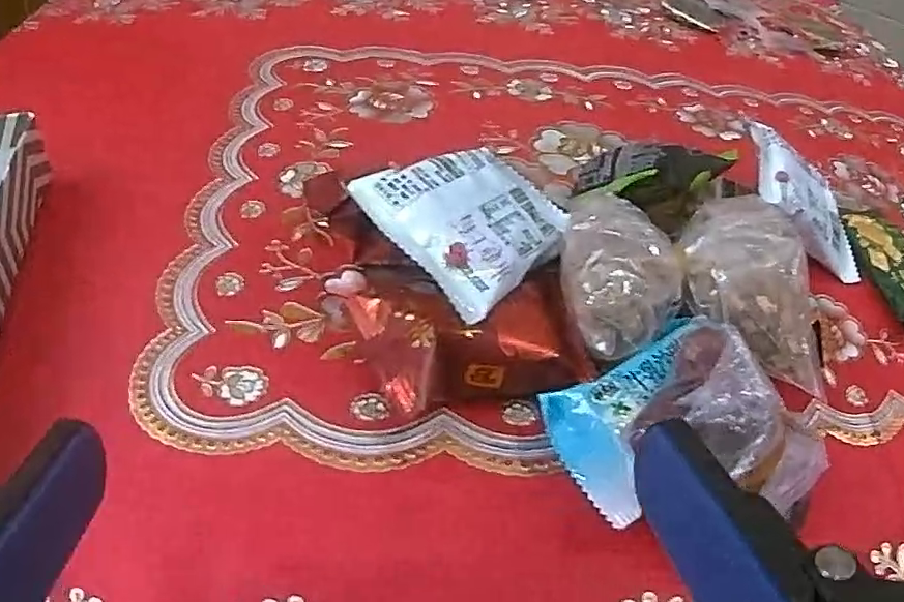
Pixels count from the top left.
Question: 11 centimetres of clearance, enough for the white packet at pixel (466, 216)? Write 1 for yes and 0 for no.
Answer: 1

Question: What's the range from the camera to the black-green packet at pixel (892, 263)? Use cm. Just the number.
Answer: 24.2

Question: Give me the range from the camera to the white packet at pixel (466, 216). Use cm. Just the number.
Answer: 20.9

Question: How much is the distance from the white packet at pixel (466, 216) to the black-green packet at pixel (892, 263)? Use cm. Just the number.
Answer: 23.8

